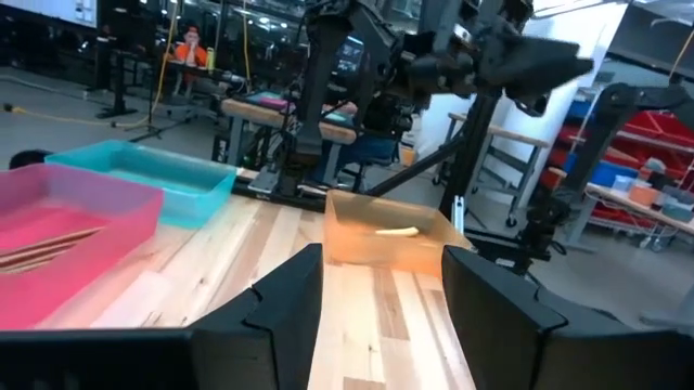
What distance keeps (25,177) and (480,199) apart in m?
4.18

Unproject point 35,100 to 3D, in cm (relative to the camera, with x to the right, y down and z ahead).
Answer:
(-353.1, -109.9, 388.9)

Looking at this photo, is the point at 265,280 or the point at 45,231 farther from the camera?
the point at 45,231

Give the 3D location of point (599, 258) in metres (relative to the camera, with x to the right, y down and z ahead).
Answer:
(2.687, 0.650, 3.759)

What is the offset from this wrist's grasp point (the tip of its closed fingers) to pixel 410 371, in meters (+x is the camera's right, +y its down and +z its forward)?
(0.059, 0.180, 0.293)

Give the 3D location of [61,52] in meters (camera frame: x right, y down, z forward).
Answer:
(-3.670, -1.851, 4.404)

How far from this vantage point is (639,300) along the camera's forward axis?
9.771 ft

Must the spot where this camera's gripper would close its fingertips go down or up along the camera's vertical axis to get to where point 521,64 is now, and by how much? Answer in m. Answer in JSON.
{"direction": "up", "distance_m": 0.146}

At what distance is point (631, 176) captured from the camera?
3313 millimetres

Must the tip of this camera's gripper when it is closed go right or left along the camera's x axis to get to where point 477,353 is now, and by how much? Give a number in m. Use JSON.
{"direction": "right", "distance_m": 0.020}

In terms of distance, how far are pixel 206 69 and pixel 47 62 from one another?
2.37m

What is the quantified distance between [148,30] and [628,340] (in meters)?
4.58

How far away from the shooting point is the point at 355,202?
755mm

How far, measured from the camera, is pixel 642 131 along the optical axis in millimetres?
4009

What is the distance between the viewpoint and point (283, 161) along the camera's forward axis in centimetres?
74.5

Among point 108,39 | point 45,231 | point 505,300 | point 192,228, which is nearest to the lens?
point 505,300

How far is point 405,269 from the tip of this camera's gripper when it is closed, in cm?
52.9

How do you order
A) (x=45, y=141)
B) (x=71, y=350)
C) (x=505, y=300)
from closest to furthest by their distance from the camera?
(x=71, y=350) < (x=505, y=300) < (x=45, y=141)

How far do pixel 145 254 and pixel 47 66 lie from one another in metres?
5.65

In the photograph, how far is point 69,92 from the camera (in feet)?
14.39

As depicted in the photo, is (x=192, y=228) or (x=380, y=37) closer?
(x=380, y=37)

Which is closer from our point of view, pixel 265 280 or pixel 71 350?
pixel 71 350

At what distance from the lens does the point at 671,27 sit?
4621mm

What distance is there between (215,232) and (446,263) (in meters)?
0.55

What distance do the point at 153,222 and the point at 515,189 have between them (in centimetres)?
406.7

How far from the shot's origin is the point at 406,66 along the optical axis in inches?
18.41

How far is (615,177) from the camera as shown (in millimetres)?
3322
